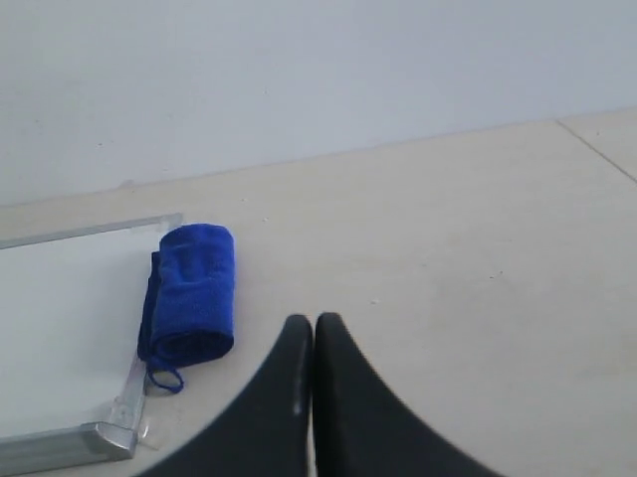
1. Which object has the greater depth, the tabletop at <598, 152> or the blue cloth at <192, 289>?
The tabletop
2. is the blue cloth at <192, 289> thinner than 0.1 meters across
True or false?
True
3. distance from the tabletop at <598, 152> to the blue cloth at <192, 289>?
50 centimeters
